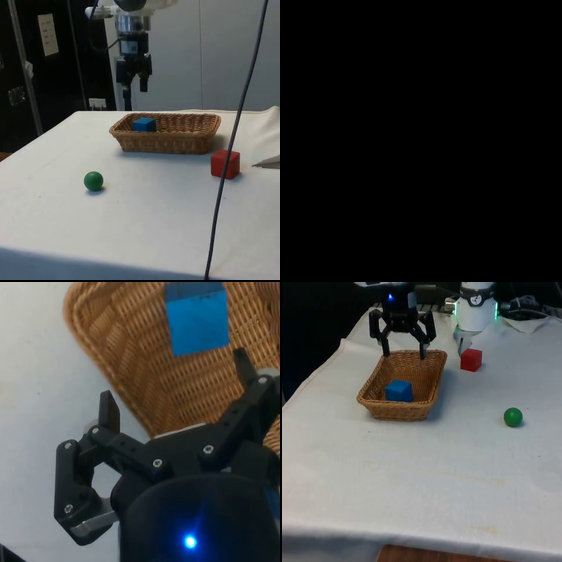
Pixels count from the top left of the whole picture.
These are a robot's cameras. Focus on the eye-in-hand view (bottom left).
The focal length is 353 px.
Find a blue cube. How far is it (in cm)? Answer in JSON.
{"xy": [197, 317], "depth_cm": 29.7}
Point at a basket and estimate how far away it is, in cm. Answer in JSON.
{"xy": [117, 352], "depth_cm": 35.0}
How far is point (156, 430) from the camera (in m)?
0.39
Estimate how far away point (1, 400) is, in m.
0.45
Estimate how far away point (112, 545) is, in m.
0.66
